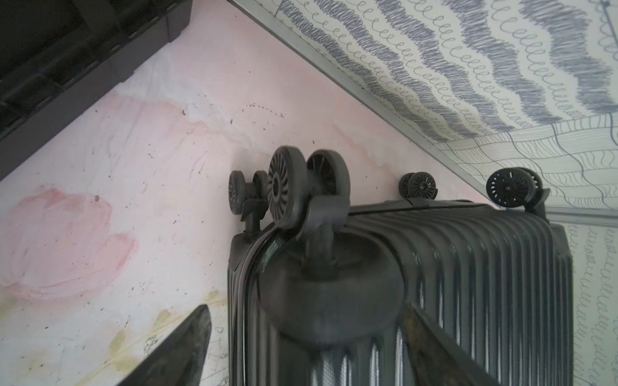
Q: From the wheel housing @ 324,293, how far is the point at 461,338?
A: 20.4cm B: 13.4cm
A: B
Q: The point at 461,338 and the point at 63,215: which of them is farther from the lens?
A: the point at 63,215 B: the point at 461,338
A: A
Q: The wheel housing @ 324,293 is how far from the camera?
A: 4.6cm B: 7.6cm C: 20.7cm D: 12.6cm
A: D
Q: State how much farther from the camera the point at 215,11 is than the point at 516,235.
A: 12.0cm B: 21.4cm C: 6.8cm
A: C
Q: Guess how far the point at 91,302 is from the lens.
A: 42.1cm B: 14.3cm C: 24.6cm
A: C
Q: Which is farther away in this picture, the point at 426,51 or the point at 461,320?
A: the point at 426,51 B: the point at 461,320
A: A
